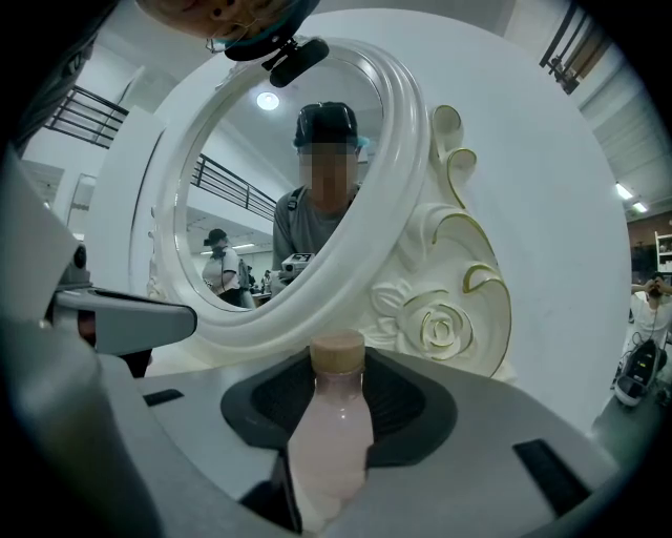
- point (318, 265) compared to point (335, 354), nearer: point (335, 354)
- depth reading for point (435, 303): 11.1 cm
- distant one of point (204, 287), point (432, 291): point (204, 287)
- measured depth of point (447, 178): 11.7 cm
